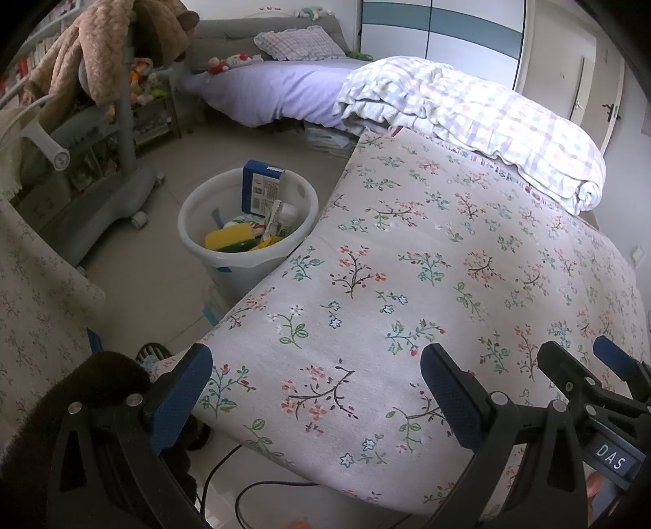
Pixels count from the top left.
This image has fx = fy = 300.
Estimate the distance that separates the spot at pixel (213, 313) and the floor tiles seen at (163, 277). Measure in cm. 30.9
Taking depth into account, what's the distance between the spot at pixel (360, 187) and the spot at pixel (261, 407) (cm)? 28.3
Distance from camera: which is greater, the spot at pixel (512, 137) or the spot at pixel (149, 285)? spot at pixel (149, 285)
depth check: the spot at pixel (215, 187) vs the floor tiles seen at (163, 277), which is farther floor tiles seen at (163, 277)
For this image, is the camera closer to the spot at pixel (202, 333) or not, when compared with the spot at pixel (360, 187)? (yes/no) No
Give me the depth of the spot at pixel (213, 313). Measure in cm. 41.6
What's the depth to the spot at pixel (261, 407) (cm)? 15.6
